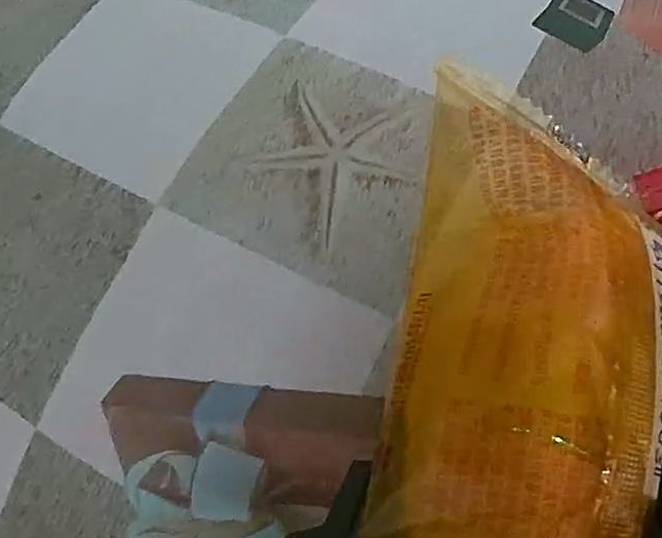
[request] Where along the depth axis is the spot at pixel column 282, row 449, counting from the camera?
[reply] 132 millimetres from the camera.
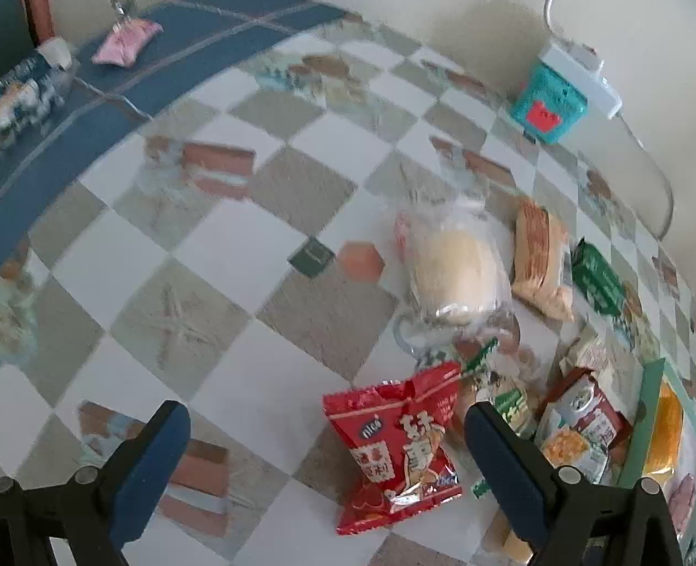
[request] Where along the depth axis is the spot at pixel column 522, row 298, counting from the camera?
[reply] 241 millimetres from the camera.
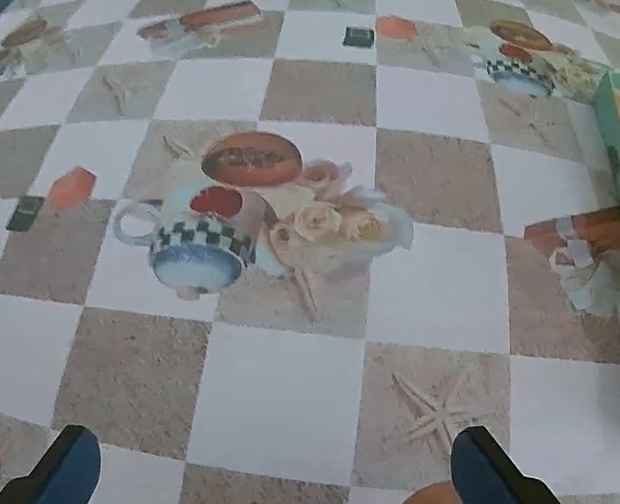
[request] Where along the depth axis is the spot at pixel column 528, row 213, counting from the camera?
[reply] 223 millimetres from the camera.
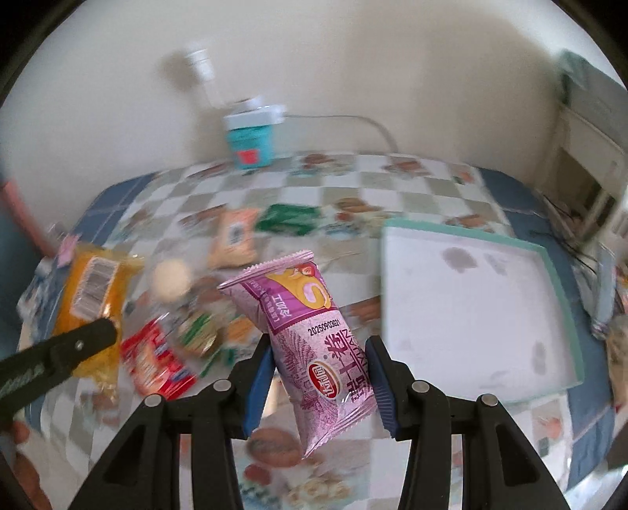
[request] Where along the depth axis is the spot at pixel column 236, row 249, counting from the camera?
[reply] 282 millimetres from the camera.
